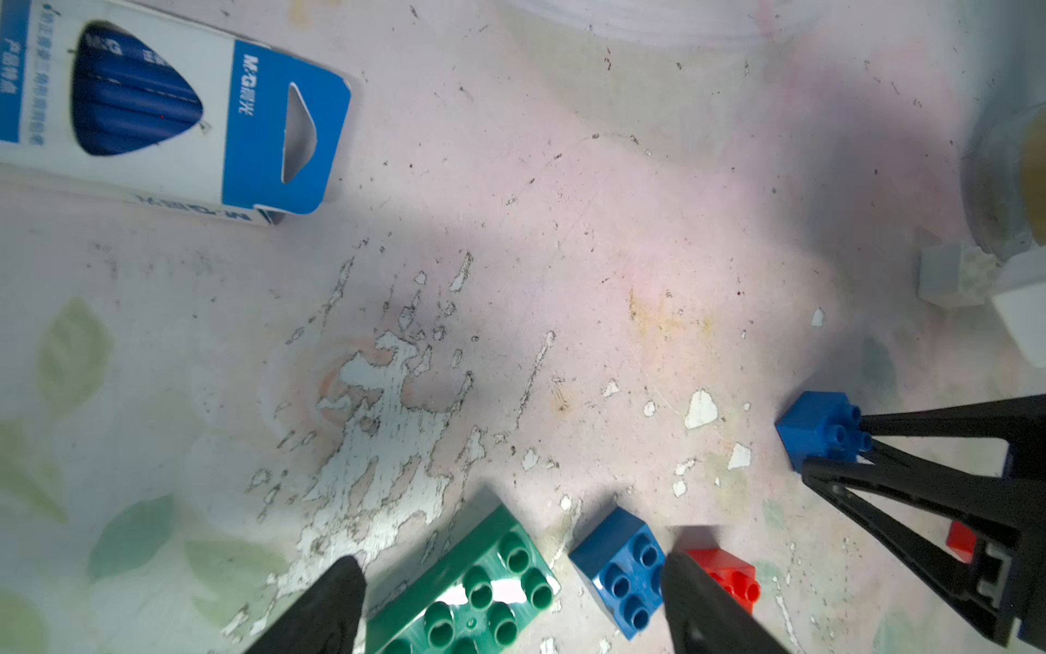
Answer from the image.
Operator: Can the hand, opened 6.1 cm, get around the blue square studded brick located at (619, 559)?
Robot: yes
